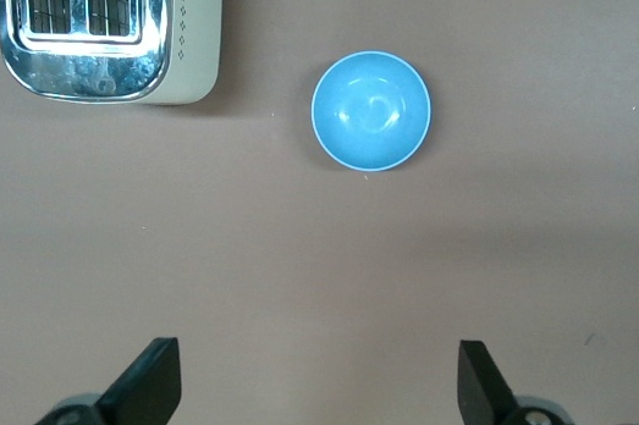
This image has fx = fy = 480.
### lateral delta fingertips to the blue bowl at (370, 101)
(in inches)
Just about 1.4 in right.

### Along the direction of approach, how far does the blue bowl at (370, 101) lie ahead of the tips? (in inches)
16.5 in or so.

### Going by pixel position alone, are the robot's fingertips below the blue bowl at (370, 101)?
Yes.

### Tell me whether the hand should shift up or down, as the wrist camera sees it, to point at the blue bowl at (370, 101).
Up, as the camera sees it.

